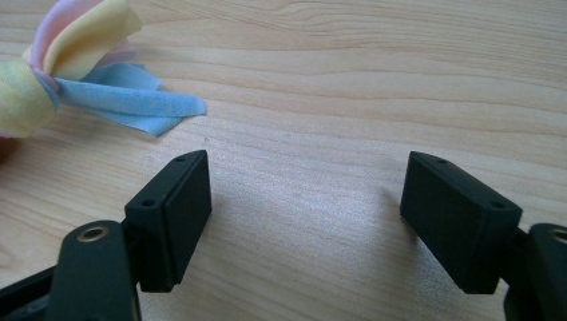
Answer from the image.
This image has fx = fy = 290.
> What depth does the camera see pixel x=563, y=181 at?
About 4.3 inches from the camera.
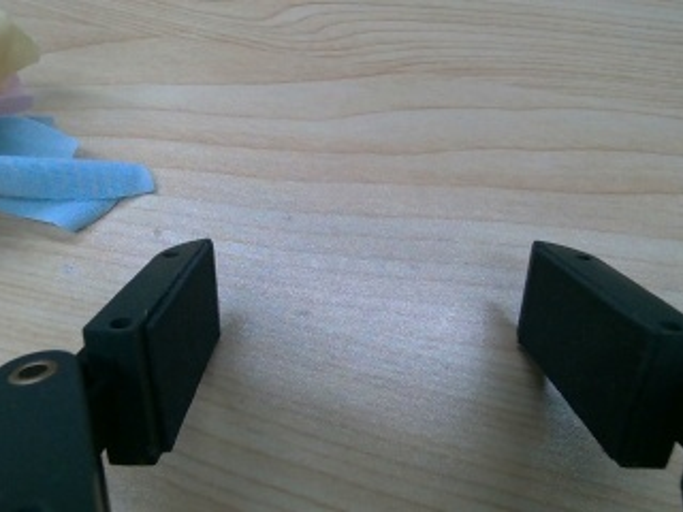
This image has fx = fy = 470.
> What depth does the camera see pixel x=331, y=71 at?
About 5.6 inches from the camera.
